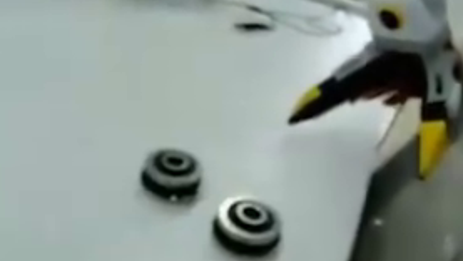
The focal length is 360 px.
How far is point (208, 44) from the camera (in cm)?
60.4
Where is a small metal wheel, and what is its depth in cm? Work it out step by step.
Pixel: (244, 223)
Opposite edges: (214, 227), (279, 227)
Span in pixels = 279 - 214 = 65 px
Real span ≈ 4.1 cm
Distance = focal length * real span / span in pixels = 360 * 4.1 / 65 = 22.7 cm
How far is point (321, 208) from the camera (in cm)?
27.4
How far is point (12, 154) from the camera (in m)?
0.23
